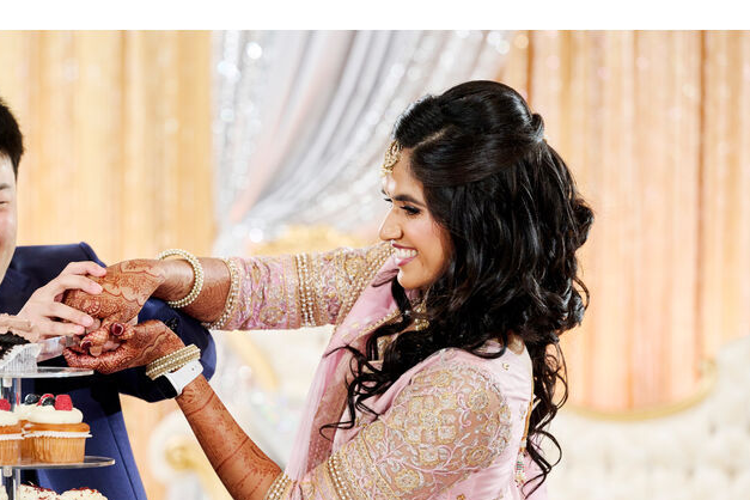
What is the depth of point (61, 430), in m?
3.018
